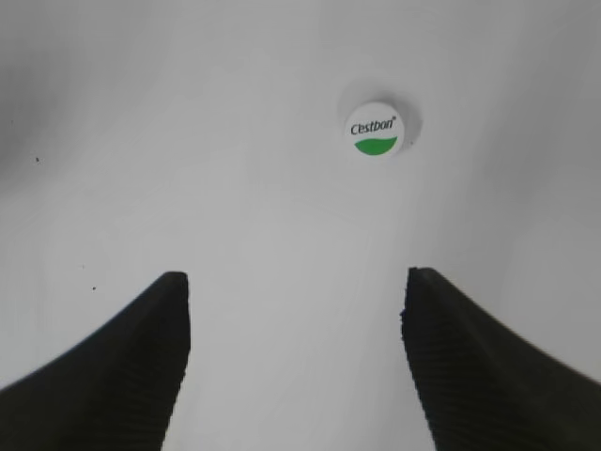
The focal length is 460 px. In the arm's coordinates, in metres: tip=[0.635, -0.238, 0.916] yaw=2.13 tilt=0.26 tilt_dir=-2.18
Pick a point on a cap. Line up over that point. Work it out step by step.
Cap: at (374, 127)
Where the gripper would land: (318, 211)
Gap right in the image ≈ 0.028 m
Gap up in the image ≈ 0.044 m
Image right, in the arm's axes = (cos(yaw), sin(yaw)) = (cos(2.13), sin(2.13)) = (-0.531, 0.848)
Image up, in the arm's axes = (-sin(yaw), cos(yaw)) = (-0.848, -0.531)
Move = gap right × image right + gap up × image up = 0.028 × (-0.531, 0.848) + 0.044 × (-0.848, -0.531) = (-0.052, 0.000) m
New position = tip + move = (0.635, -0.238) + (-0.052, 0.000) = (0.583, -0.238) m
Distance to move = √((-0.052)² + 0.000²) = 0.052 m
Lined up before moving (within 0.02 m)? 0.052 ≥ 0.02, so no
